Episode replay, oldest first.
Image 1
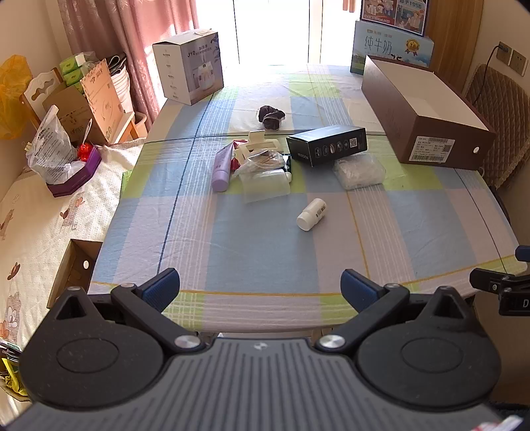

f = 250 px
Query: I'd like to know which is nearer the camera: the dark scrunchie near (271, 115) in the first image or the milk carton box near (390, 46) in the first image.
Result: The dark scrunchie, by the look of it.
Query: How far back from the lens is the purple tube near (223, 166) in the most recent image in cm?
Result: Somewhere near 40.6 centimeters.
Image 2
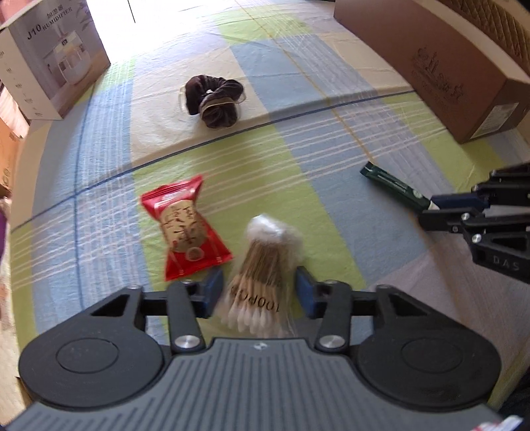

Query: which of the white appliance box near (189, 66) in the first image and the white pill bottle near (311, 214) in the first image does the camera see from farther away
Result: I think the white appliance box.
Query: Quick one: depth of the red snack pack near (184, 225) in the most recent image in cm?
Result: It's about 15.8 centimeters away.
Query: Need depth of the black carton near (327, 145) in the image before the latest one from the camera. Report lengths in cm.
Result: It's roughly 38.5 centimeters from the lens.
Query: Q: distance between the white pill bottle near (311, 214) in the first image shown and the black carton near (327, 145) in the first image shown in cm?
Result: I'd say 12.7 centimeters.
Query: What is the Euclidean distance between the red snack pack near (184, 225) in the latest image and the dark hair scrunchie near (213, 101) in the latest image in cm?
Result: About 10.7 centimeters.
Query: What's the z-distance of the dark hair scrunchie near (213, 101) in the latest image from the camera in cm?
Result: That's 19.0 centimeters.
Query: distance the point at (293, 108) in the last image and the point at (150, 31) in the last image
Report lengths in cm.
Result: Just about 36.5 centimeters.
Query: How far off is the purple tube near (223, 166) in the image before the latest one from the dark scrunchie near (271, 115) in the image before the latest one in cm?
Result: Around 16.4 centimeters, point to point.
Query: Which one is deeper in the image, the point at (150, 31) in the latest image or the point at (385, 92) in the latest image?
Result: That would be the point at (150, 31) in the latest image.
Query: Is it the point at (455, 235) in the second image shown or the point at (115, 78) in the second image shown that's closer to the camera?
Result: That would be the point at (455, 235) in the second image shown.
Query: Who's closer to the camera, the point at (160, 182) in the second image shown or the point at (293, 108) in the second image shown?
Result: Closer: the point at (160, 182) in the second image shown
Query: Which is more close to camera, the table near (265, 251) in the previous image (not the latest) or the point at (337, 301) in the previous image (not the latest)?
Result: Closer: the point at (337, 301) in the previous image (not the latest)
